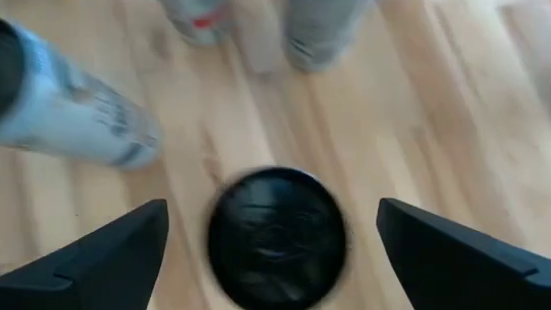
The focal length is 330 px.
Prompt: Which way should you move, and how far in each direction, so you point directly at the can at pixel x=11, y=95?
A. 112 millimeters left, 30 millimeters down B. 112 millimeters left, 30 millimeters up C. 112 millimeters right, 30 millimeters down D. 112 millimeters right, 30 millimeters up
Response: B

